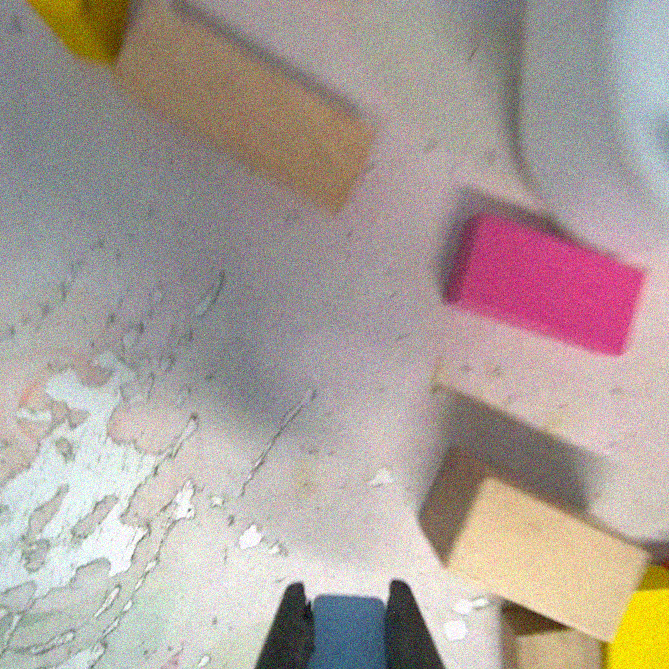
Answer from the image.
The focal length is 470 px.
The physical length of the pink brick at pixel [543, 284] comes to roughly 6.1 cm.
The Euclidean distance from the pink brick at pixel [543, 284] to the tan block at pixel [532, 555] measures 7.7 cm.
